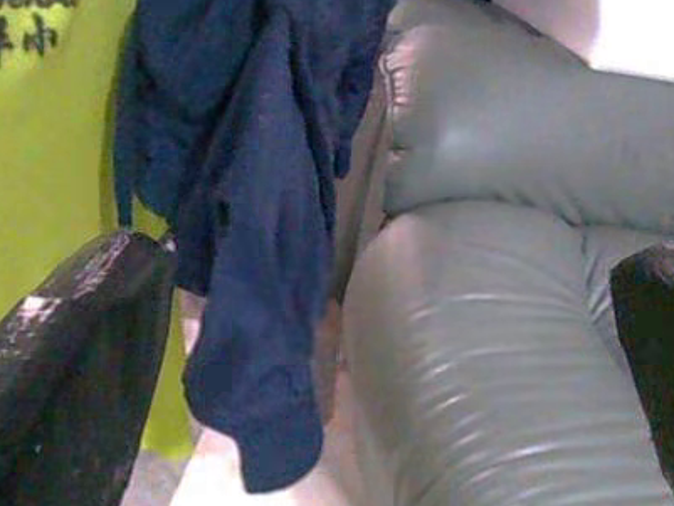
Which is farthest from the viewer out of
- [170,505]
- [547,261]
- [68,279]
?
[170,505]

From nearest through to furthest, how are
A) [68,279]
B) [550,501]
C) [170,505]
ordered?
[68,279]
[550,501]
[170,505]

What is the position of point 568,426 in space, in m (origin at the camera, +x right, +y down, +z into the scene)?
(0.183, 0.136, 0.540)

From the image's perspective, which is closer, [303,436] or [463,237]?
[303,436]

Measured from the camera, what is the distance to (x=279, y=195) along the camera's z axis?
1.157ft

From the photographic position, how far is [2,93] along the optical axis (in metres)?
0.381

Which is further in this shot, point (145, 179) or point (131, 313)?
point (145, 179)

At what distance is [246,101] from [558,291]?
43.7cm

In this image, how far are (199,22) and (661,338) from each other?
31.7 cm

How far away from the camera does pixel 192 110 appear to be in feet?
1.263

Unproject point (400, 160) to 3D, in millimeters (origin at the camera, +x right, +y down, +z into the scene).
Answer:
(69, -100, 730)

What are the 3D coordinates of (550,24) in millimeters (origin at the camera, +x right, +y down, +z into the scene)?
(275, -294, 858)

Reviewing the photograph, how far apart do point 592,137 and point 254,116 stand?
0.545 metres

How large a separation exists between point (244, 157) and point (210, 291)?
0.068 meters

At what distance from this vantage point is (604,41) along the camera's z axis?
30.69 inches

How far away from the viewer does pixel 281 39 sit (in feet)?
1.124

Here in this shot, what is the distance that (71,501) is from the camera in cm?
7.0

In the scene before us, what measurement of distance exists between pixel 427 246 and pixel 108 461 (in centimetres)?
63.2

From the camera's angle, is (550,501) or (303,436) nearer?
(303,436)

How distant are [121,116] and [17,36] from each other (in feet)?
0.238

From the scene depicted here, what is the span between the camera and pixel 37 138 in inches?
16.36

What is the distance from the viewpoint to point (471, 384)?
0.574m

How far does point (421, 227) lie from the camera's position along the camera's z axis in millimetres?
723
